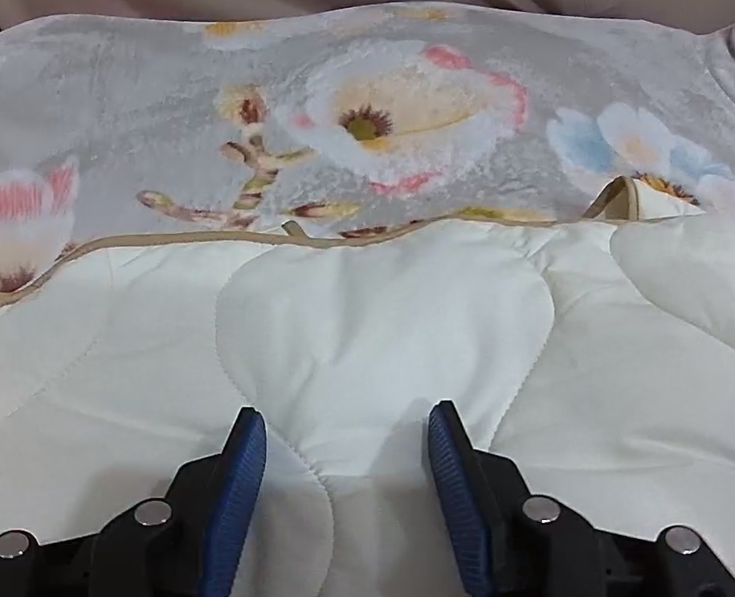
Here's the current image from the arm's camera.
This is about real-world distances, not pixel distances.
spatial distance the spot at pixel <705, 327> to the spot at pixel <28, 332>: 22.6 centimetres
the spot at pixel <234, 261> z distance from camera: 16.4 centimetres
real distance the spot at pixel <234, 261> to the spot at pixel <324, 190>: 14.6 centimetres
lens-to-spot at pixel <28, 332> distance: 13.2 centimetres
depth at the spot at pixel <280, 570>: 9.8 centimetres
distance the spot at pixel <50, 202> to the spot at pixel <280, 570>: 30.4 centimetres
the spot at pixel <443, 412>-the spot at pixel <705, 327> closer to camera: the spot at pixel <443, 412>
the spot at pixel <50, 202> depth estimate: 28.8 centimetres
